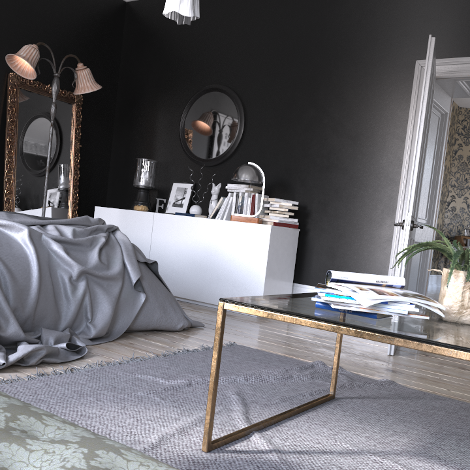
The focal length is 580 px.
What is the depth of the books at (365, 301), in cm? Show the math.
Endpoints: (317, 298), (415, 304)
Actual span ≈ 35.0 cm
Span in pixels = √((415 − 317)² + (304 − 298)²) = 98 px
Distance from the camera = focal length × actual span ÷ span in pixels = 580 × 35.0 ÷ 98 = 207.1 cm
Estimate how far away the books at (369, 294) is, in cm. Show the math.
Endpoints: (317, 290), (409, 301)
Actual span ≈ 33.2 cm
Span in pixels = √((409 − 317)² + (301 − 290)²) = 93 px
Distance from the camera = focal length × actual span ÷ span in pixels = 580 × 33.2 ÷ 93 = 207.1 cm
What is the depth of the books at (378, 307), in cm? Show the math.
Endpoints: (312, 298), (418, 309)
Actual span ≈ 37.7 cm
Span in pixels = √((418 − 312)² + (309 − 298)²) = 107 px
Distance from the camera = focal length × actual span ÷ span in pixels = 580 × 37.7 ÷ 107 = 204.4 cm
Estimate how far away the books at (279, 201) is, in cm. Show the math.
Endpoints: (264, 199), (298, 203)
Actual span ≈ 34.0 cm
Span in pixels = √((298 − 264)² + (203 − 199)²) = 34 px
Distance from the camera = focal length × actual span ÷ span in pixels = 580 × 34.0 ÷ 34 = 580.0 cm
